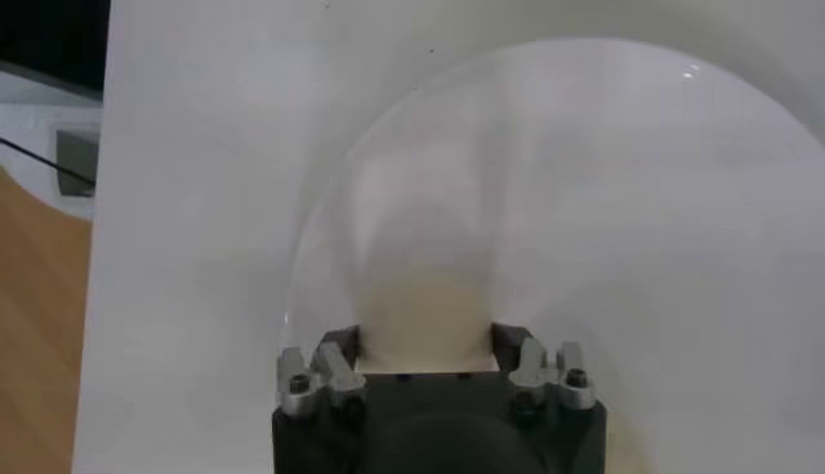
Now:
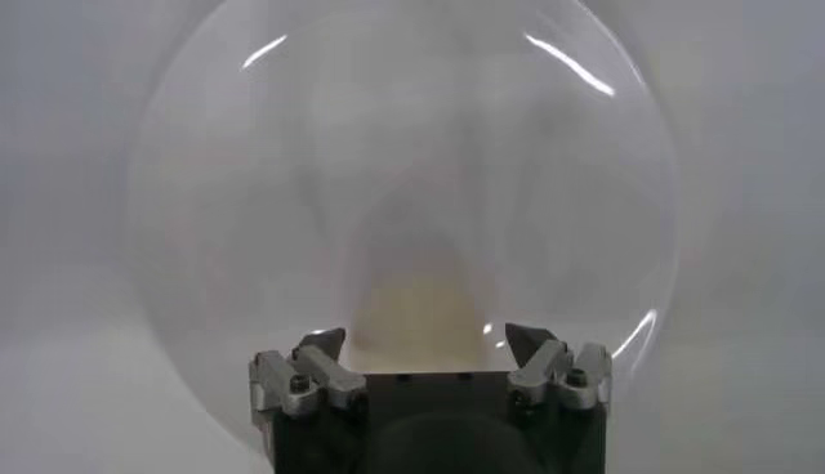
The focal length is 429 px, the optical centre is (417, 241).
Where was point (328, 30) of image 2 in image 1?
[504, 136]
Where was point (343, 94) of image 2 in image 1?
[510, 203]
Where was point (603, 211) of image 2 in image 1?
[778, 364]
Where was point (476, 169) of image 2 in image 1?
[640, 299]
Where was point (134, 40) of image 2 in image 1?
[303, 121]
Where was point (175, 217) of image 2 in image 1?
[324, 309]
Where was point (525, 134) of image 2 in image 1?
[698, 268]
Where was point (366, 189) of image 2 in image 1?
[521, 305]
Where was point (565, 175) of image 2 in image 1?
[738, 319]
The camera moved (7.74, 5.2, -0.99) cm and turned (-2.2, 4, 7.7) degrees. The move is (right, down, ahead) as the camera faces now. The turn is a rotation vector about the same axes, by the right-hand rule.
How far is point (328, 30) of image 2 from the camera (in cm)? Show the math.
In image 1: (504, 136)
Lens distortion: small
Without the rotation = (504, 136) rotated by (2.2, -4, -7.7) degrees = (458, 111)
Shift in x = 458 - 328 = 130 px
Pixels from centre = 458 - 417 = 41 px
Depth = (focal length * move right - pixels from centre * move ahead) / shift = (429 * 7.74 - 41 * (-0.99)) / 130 = (3320.46 - (-40.59)) / 130 = 3361.05 / 130 = 25.9 cm
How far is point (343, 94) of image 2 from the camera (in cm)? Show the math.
In image 1: (510, 203)
Lens distortion: small
Without the rotation = (510, 203) rotated by (2.2, -4, -7.7) degrees = (473, 177)
Shift in x = 473 - 343 = 130 px
Pixels from centre = 473 - 417 = 56 px
Depth = (focal length * move right - pixels from centre * move ahead) / shift = (429 * 7.74 - 56 * (-0.99)) / 130 = (3320.46 - (-55.44)) / 130 = 3375.9 / 130 = 26.0 cm
